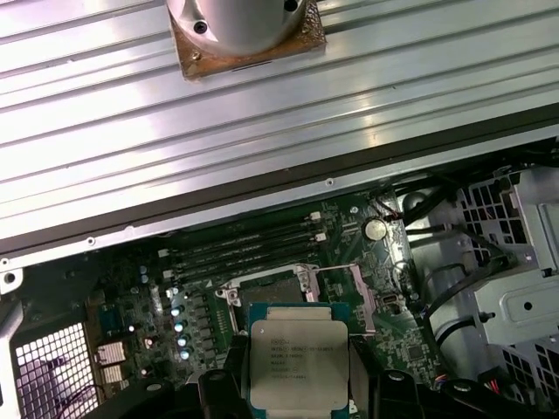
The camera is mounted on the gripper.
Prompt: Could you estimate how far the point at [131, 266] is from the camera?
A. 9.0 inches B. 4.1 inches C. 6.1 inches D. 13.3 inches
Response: D.

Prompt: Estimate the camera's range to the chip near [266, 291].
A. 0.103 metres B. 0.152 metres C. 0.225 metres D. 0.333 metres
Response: D.

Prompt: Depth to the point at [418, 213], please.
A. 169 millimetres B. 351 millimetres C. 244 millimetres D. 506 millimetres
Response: B.

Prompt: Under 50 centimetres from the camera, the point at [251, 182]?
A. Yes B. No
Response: A.

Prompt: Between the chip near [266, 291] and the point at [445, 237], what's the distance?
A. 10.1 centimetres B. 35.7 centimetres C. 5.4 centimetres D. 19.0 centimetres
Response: D.

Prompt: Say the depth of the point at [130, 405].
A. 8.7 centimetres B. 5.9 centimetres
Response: A.

